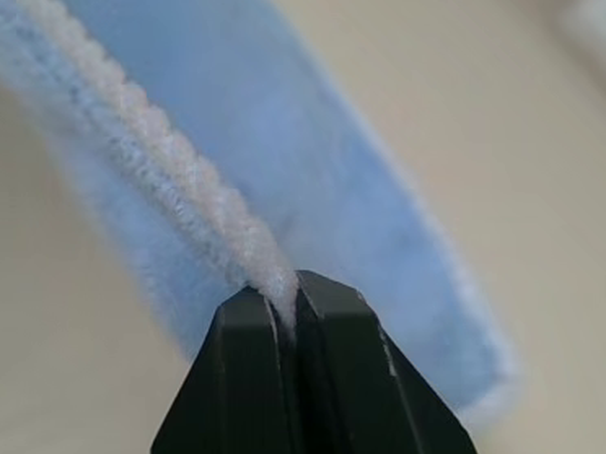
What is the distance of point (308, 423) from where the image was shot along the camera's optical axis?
0.226 ft

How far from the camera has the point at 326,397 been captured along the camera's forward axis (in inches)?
2.61

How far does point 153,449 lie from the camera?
0.203 feet

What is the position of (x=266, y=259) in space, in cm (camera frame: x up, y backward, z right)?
(-0.5, -9.3, -0.5)

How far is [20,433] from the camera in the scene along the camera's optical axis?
0.160 metres

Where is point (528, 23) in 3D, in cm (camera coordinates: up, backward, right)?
(12.4, -42.2, 13.7)

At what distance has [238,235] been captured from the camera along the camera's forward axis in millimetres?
96

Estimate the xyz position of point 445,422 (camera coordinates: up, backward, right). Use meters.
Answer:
(-0.020, -0.068, 0.015)

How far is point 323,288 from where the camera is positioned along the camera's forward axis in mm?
86

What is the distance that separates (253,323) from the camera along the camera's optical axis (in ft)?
0.251

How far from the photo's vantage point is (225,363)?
0.226 feet

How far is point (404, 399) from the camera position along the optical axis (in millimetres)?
68

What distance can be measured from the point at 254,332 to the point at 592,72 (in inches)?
15.55
